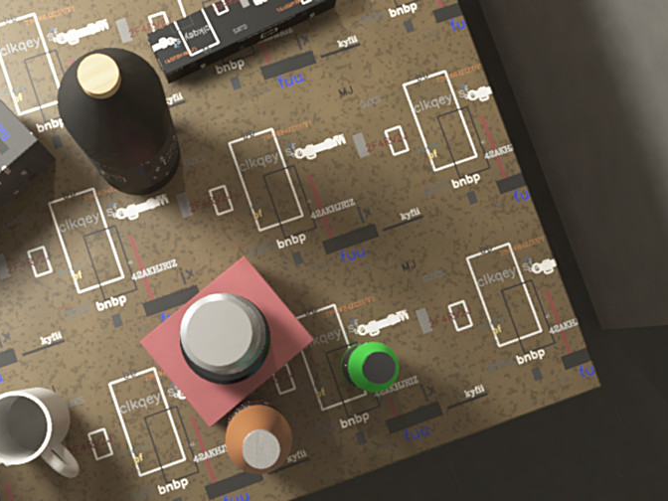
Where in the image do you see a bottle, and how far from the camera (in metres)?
(257,437), 0.826 metres

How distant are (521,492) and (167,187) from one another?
976mm

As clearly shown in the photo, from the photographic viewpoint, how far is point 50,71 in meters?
1.072

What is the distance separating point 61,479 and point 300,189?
1.265 ft

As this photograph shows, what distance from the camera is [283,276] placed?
1.073m

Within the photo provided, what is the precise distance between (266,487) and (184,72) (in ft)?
1.436

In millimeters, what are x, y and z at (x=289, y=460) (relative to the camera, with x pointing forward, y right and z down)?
(1054, -45, 216)

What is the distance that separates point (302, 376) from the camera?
3.492ft

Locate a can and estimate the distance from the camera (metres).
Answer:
(219,332), 0.701 metres

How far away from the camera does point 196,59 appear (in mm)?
1048

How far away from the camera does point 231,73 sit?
42.89 inches

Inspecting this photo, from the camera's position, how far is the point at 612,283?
5.530 ft

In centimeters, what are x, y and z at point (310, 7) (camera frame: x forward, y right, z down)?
(106.5, -2.4, -25.2)

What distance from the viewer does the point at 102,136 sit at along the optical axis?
0.821 m

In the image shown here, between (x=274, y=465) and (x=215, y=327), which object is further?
(x=274, y=465)

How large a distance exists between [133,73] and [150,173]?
0.174 m

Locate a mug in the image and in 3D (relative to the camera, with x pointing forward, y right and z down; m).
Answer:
(27, 428), at (1.029, -0.310, 0.181)

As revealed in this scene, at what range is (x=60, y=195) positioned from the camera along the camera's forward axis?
106.0 cm
